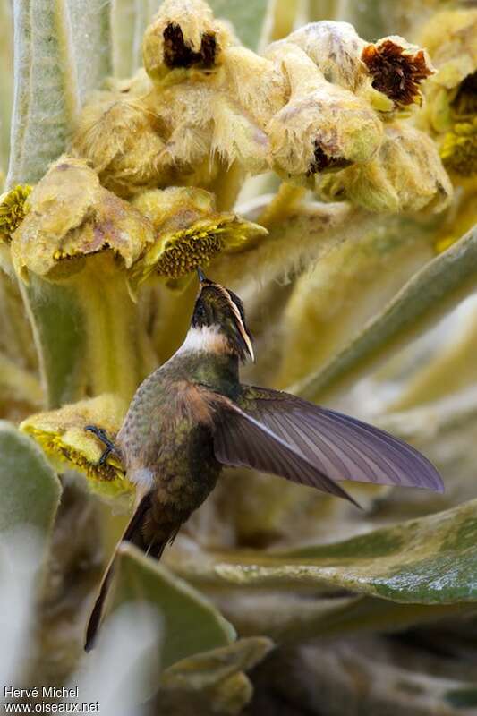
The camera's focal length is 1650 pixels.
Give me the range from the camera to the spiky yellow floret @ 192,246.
around 431 millimeters

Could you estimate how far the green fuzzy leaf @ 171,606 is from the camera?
around 416 millimeters

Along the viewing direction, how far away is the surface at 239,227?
around 434 millimeters

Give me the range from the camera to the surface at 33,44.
around 433 millimeters

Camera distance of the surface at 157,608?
around 417 millimeters

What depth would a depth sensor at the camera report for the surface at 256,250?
around 470 millimeters

